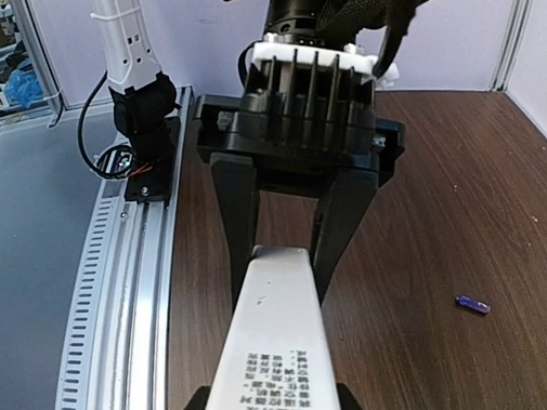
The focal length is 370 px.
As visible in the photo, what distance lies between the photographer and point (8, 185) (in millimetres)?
542

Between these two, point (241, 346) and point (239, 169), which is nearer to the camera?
point (241, 346)

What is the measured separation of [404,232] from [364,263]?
7.6 centimetres

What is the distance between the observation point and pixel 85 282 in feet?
1.356

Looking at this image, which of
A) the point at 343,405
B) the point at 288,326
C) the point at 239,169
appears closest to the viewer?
the point at 343,405

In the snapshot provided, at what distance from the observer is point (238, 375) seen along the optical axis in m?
0.078

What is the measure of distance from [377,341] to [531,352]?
7.67 inches

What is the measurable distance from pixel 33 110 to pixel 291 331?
0.867m

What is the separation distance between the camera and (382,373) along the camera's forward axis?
0.338m

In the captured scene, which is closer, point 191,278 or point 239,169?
point 239,169

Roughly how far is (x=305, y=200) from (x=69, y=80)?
0.552 metres

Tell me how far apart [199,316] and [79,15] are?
58.2cm

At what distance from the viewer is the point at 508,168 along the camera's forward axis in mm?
539

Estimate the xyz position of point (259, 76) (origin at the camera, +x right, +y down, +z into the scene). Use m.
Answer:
(-0.004, -0.038, 0.105)

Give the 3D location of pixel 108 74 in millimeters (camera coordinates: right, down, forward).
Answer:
(-216, -173, 430)

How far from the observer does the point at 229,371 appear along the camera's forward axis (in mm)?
79

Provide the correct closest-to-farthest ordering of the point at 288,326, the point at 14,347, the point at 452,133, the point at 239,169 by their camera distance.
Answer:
the point at 288,326, the point at 239,169, the point at 14,347, the point at 452,133

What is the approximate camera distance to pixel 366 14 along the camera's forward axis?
15.5 centimetres

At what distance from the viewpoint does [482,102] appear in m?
0.677

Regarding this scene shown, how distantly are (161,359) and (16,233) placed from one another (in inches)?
12.72

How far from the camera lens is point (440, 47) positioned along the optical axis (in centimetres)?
68.4

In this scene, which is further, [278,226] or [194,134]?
[194,134]

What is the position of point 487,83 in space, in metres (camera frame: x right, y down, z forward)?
(0.527, -0.297, 0.763)
